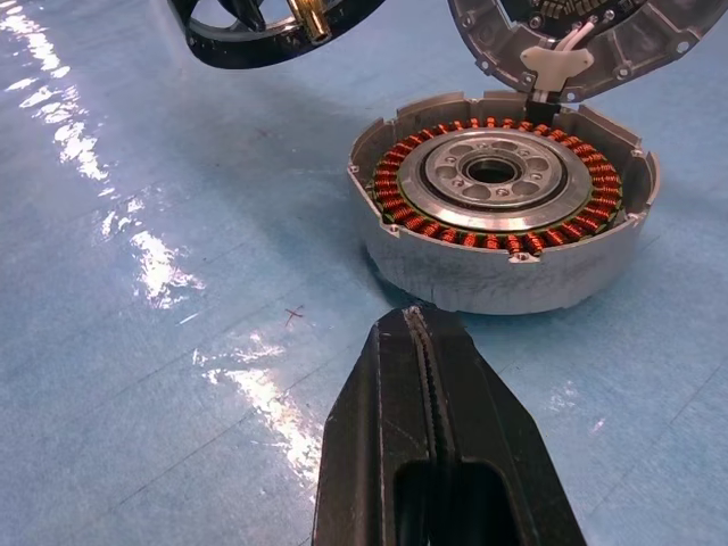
A string stretched from pixel x=586, y=407 to pixel x=553, y=490 would measure 7.4 cm.
As far as I can tell, pixel x=280, y=249 is 17.9 cm from the camera.
Between pixel x=586, y=407 and pixel x=553, y=490, the more distant from the lens is pixel x=586, y=407.
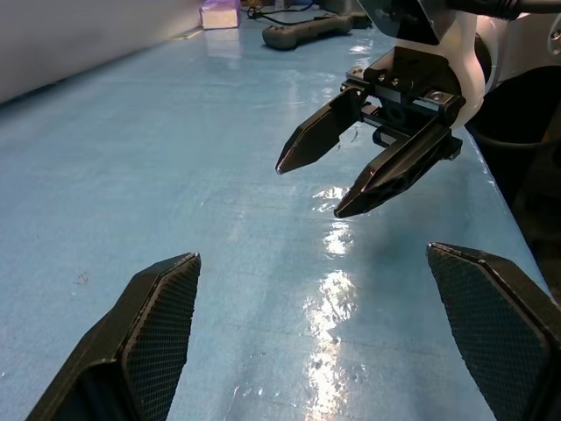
A string stretched from pixel x=48, y=152 to pixel x=219, y=14 would measure 58.3 cm.
As far as I can tell, pixel x=273, y=92 is 45.9 cm from the camera.
Between pixel x=536, y=271 and pixel x=342, y=346, the more distant from the lens is pixel x=536, y=271.
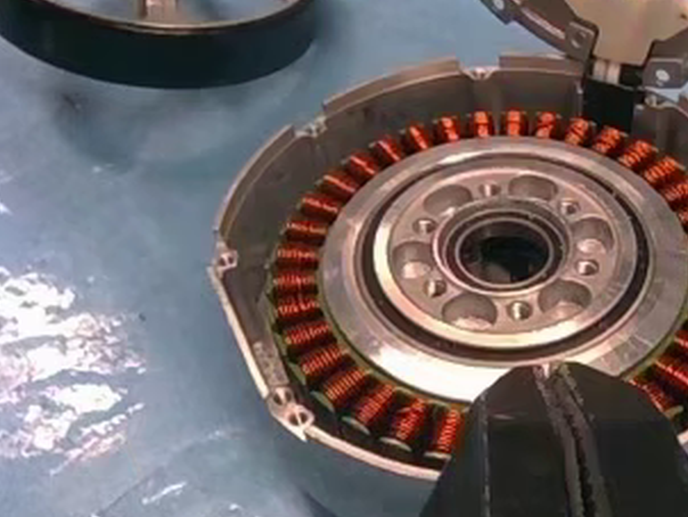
A string stretched from pixel x=176, y=495 to pixel x=538, y=329 would measure 7.2 cm.
As far as I can tell, pixel x=484, y=363 is 13.6 cm from the camera.
Between pixel x=176, y=495 and pixel x=21, y=87, the more distant from the lens is pixel x=21, y=87.
